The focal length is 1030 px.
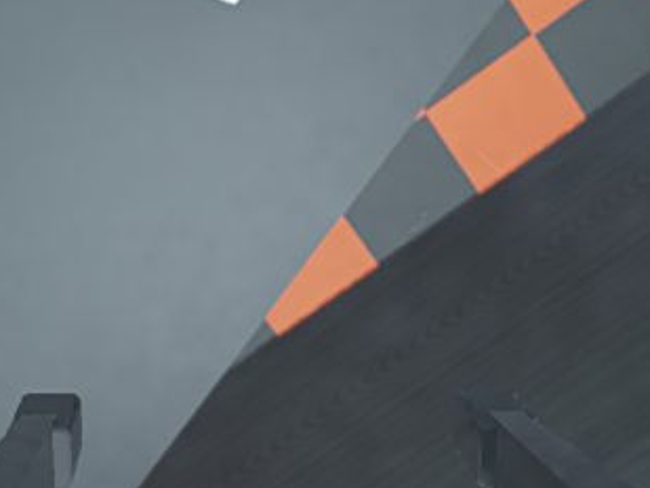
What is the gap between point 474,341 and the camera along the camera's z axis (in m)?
0.780

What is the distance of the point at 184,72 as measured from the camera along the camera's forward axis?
1.318 ft

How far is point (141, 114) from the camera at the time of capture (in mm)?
403

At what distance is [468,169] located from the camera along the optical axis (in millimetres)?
430

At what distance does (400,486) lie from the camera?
66.9cm
